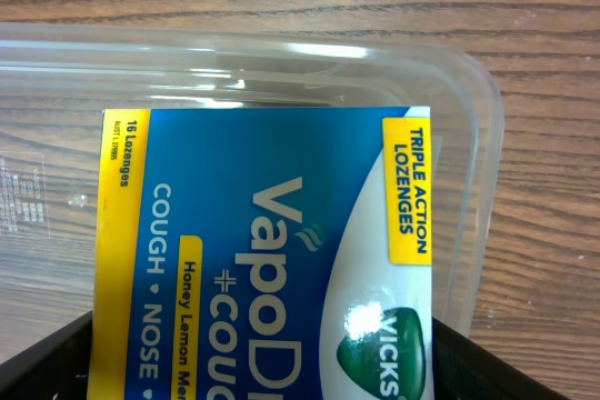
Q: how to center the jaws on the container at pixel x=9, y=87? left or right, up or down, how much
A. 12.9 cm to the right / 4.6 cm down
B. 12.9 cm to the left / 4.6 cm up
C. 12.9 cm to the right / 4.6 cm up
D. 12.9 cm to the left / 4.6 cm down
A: B
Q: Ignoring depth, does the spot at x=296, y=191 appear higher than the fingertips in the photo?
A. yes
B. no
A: A
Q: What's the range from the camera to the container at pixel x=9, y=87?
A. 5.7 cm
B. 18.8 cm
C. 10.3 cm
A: B
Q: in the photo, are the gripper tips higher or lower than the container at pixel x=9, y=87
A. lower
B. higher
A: A
